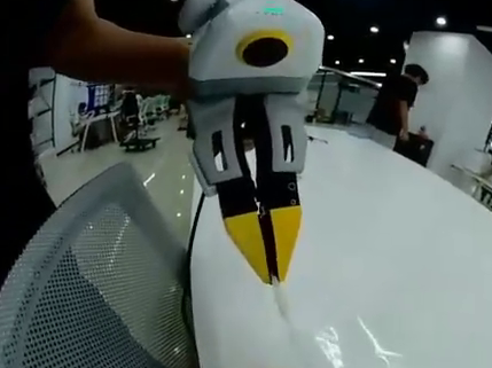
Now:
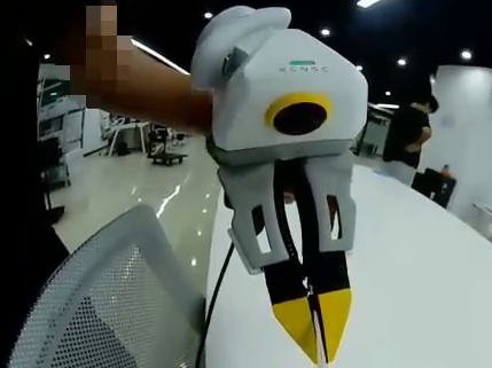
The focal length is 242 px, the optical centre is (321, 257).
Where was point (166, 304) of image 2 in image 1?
[151, 261]
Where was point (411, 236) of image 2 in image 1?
[392, 190]
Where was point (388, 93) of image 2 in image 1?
[361, 60]
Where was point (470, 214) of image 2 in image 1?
[450, 174]
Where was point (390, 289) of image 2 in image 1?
[376, 235]
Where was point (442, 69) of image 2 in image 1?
[416, 35]
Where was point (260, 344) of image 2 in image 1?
[250, 291]
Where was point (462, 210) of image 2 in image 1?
[442, 169]
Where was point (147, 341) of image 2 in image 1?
[133, 298]
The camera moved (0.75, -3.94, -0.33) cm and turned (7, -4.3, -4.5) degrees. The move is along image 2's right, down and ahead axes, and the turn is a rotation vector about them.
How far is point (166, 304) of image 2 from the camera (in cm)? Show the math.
Same point in image 1: (151, 261)
Lens distortion: too large to triangulate
Estimated depth: about 25.3 cm
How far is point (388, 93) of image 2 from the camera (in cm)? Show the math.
Same point in image 1: (361, 60)
Lens distortion: too large to triangulate
Estimated depth: about 412.7 cm
